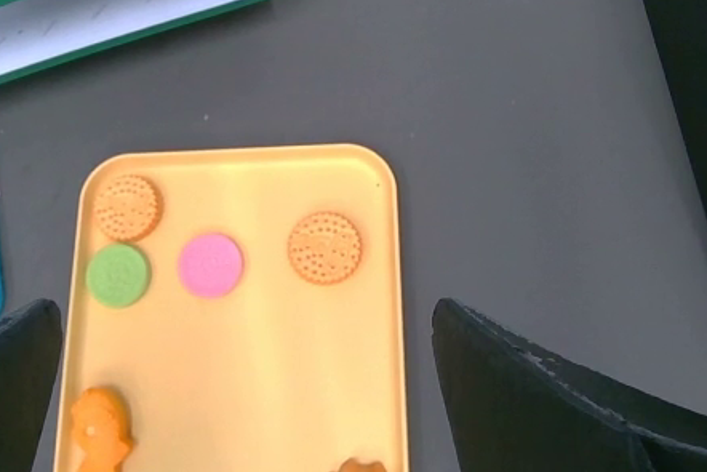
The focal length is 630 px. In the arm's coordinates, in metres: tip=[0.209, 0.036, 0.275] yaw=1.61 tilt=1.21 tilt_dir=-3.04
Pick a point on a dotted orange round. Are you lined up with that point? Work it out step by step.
Dotted orange round: at (322, 239)
Going straight down, the gripper lands at: (318, 392)
Error right in the picture ≈ 0.006 m
Error up in the picture ≈ 0.099 m
Picture right, in the arm's axes = (cos(yaw), sin(yaw)) = (cos(1.61), sin(1.61)) = (-0.039, 0.999)
Picture up, in the arm's axes = (-sin(yaw), cos(yaw)) = (-0.999, -0.039)
Move = error right · picture right + error up · picture up = 0.006 · (-0.039, 0.999) + 0.099 · (-0.999, -0.039) = (-0.099, 0.002) m
Target = tip + move = (0.209, 0.036) + (-0.099, 0.002) = (0.110, 0.038) m
Distance to move = √((-0.099)² + 0.002²) = 0.099 m
Lined up (within 0.02 m)? 0.099 ≥ 0.02, so no
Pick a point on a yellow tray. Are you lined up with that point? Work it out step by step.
Yellow tray: at (266, 383)
Going straight down, the gripper lands at: (318, 392)
Error right in the picture ≈ -0.033 m
Error up in the picture ≈ 0.006 m
Picture right, in the arm's axes = (cos(yaw), sin(yaw)) = (cos(1.61), sin(1.61)) = (-0.039, 0.999)
Picture up, in the arm's axes = (-sin(yaw), cos(yaw)) = (-0.999, -0.039)
Move = error right · picture right + error up · picture up = -0.033 · (-0.039, 0.999) + 0.006 · (-0.999, -0.039) = (-0.005, -0.033) m
Target = tip + move = (0.209, 0.036) + (-0.005, -0.033) = (0.204, 0.003) m
Distance to move = √((-0.005)² + (-0.033)²) = 0.033 m
Lined up (within 0.02 m)? 0.033 ≥ 0.02, so no
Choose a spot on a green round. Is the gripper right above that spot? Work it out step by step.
Green round: at (120, 269)
Going straight down, the gripper lands at: (318, 392)
Error right in the picture ≈ -0.133 m
Error up in the picture ≈ 0.083 m
Picture right, in the arm's axes = (cos(yaw), sin(yaw)) = (cos(1.61), sin(1.61)) = (-0.039, 0.999)
Picture up, in the arm's axes = (-sin(yaw), cos(yaw)) = (-0.999, -0.039)
Move = error right · picture right + error up · picture up = -0.133 · (-0.039, 0.999) + 0.083 · (-0.999, -0.039) = (-0.078, -0.136) m
Target = tip + move = (0.209, 0.036) + (-0.078, -0.136) = (0.131, -0.100) m
Distance to move = √((-0.078)² + (-0.136)²) = 0.157 m
Lined up (within 0.02 m)? 0.157 ≥ 0.02, so no
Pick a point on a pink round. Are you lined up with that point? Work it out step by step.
Pink round: at (213, 258)
Going straight down, the gripper lands at: (318, 392)
Error right in the picture ≈ -0.068 m
Error up in the picture ≈ 0.089 m
Picture right, in the arm's axes = (cos(yaw), sin(yaw)) = (cos(1.61), sin(1.61)) = (-0.039, 0.999)
Picture up, in the arm's axes = (-sin(yaw), cos(yaw)) = (-0.999, -0.039)
Move = error right · picture right + error up · picture up = -0.068 · (-0.039, 0.999) + 0.089 · (-0.999, -0.039) = (-0.086, -0.071) m
Target = tip + move = (0.209, 0.036) + (-0.086, -0.071) = (0.123, -0.035) m
Distance to move = √((-0.086)² + (-0.071)²) = 0.112 m
Lined up (within 0.02 m)? 0.112 ≥ 0.02, so no
